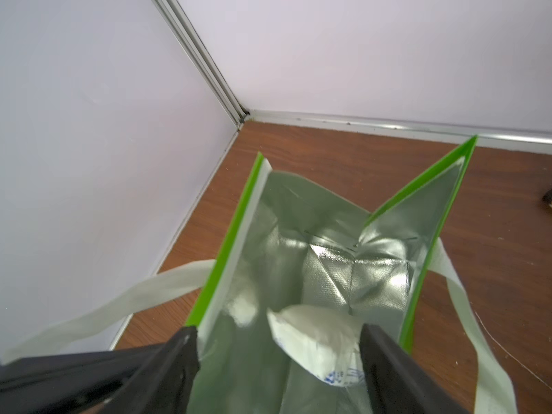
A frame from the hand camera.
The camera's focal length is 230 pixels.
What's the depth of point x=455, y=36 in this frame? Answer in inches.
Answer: roughly 12.3 inches
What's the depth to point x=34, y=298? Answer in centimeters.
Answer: roughly 41.3 centimeters
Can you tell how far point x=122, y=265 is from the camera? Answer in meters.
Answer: roughly 0.528 meters
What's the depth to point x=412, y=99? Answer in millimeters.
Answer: roughly 406 millimeters
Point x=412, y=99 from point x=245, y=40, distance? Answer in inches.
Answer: roughly 13.0 inches
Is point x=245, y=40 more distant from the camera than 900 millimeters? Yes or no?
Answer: no
